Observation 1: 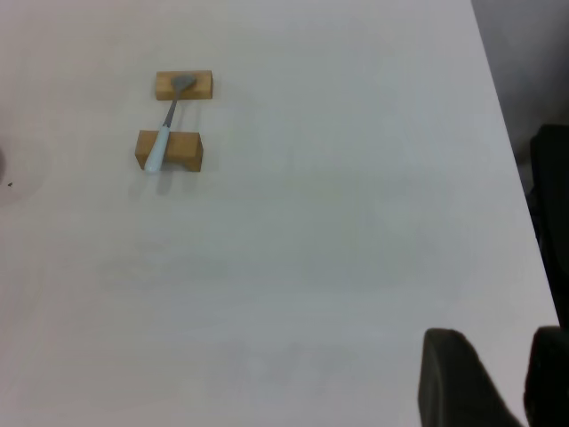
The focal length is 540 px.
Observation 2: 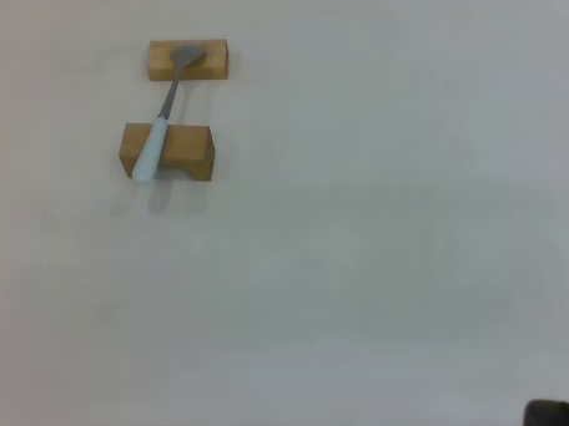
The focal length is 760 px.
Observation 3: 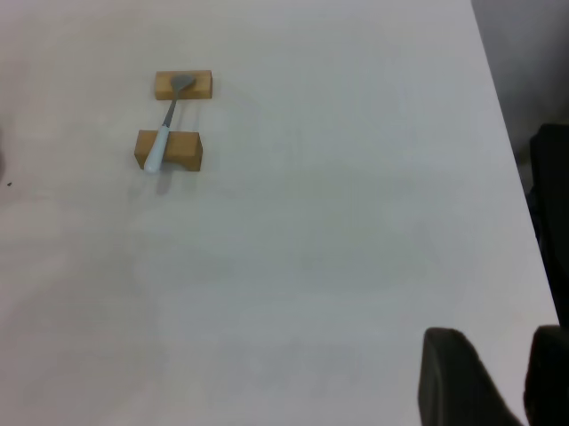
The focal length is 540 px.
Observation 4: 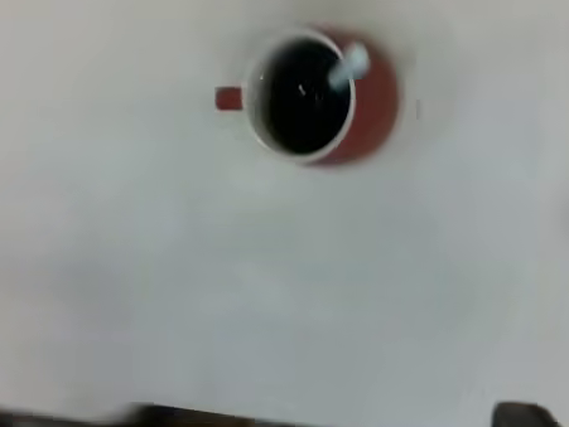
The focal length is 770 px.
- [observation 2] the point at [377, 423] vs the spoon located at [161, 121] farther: spoon located at [161, 121]
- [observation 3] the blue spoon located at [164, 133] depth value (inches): 20.7
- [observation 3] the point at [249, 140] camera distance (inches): 22.3
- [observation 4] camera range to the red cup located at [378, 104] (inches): 20.4
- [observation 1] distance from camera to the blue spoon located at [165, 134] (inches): 20.7
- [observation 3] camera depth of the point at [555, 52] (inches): 38.6
